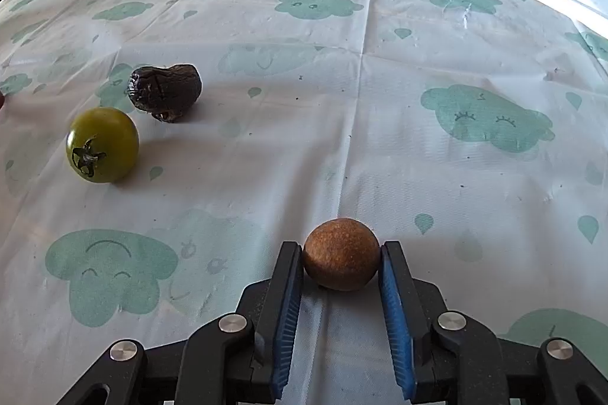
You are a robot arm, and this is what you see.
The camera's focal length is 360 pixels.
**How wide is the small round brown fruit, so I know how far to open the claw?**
2.4cm

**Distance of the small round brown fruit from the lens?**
10.5cm

